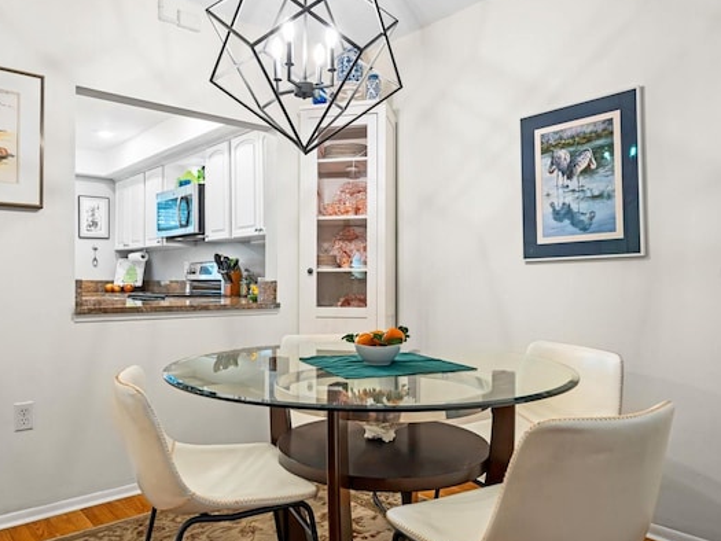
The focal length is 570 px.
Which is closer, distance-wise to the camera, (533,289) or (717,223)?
(717,223)

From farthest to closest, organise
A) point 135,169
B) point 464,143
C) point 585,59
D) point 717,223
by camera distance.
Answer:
point 135,169, point 464,143, point 585,59, point 717,223

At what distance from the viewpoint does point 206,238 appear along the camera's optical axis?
463 cm

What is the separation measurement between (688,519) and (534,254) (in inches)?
49.5

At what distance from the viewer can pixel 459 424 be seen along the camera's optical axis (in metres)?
2.34

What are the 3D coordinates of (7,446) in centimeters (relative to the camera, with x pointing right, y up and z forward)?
(-150, -75, 234)

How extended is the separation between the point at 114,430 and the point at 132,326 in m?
0.51

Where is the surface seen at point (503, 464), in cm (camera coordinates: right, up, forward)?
(45, -62, 183)

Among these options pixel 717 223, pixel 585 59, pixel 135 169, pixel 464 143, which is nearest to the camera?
pixel 717 223

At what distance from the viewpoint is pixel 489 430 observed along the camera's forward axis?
2231mm

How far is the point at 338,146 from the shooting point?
3383 millimetres

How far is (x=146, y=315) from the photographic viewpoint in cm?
280

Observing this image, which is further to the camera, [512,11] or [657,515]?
[512,11]

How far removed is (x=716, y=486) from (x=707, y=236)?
0.95 m

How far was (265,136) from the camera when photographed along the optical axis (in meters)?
3.52

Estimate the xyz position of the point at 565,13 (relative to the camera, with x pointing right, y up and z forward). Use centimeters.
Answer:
(96, 121, 271)

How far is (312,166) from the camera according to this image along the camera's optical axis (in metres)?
3.37

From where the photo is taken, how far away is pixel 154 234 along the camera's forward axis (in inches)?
215

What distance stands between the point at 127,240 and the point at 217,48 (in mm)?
3417

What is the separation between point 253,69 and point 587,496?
2771 mm

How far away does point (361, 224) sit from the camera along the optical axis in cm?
335

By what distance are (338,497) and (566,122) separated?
201 centimetres

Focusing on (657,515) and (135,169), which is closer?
(657,515)
